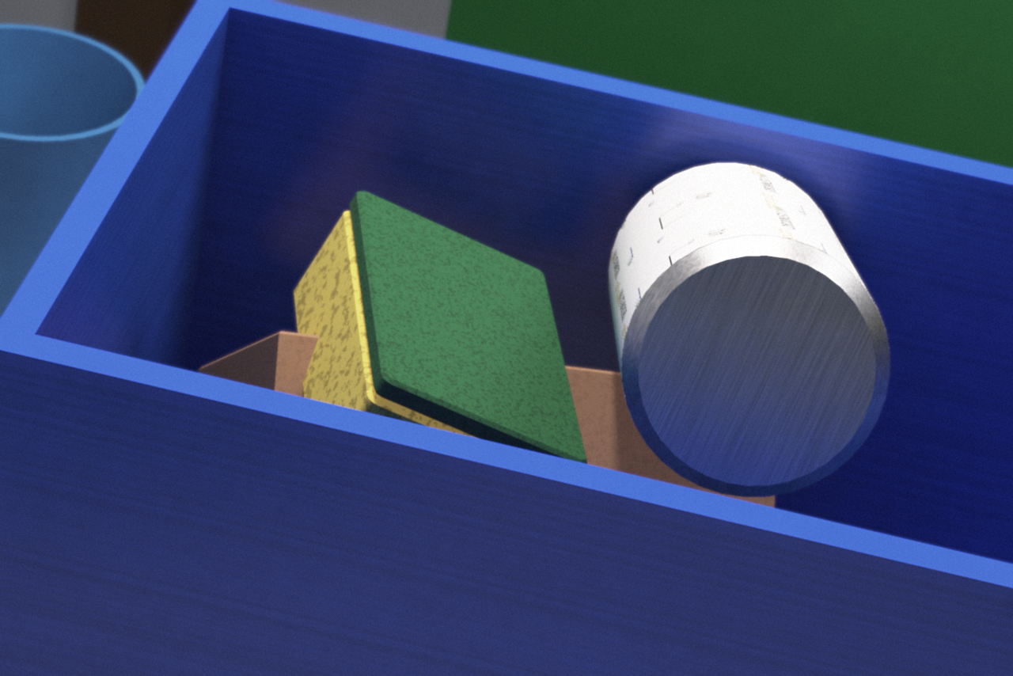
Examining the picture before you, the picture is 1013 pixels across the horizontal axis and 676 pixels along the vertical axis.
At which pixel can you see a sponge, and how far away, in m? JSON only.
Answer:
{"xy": [435, 332], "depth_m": 0.755}

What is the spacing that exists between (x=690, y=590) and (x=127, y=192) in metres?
0.185

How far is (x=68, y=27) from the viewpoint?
298.1 cm

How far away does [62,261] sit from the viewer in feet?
2.322

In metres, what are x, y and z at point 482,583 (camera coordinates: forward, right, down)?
(0.683, -0.006, 0.057)

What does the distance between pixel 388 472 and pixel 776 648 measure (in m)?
0.099

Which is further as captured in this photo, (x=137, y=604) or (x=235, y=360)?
(x=235, y=360)

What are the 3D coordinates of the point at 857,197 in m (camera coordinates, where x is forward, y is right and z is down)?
(0.830, 0.099, -0.040)

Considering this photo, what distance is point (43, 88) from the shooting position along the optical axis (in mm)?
1086

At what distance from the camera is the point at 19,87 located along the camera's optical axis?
42.74 inches

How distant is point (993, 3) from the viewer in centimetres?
127.6

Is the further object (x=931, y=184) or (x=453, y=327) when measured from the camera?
(x=931, y=184)

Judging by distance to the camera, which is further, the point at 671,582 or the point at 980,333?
the point at 980,333

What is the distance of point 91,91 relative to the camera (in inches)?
42.54

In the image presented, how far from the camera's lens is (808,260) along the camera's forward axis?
0.710 metres

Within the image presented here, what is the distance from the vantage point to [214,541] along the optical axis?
0.690 m

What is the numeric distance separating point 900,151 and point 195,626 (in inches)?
9.95

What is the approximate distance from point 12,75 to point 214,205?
24.3 centimetres
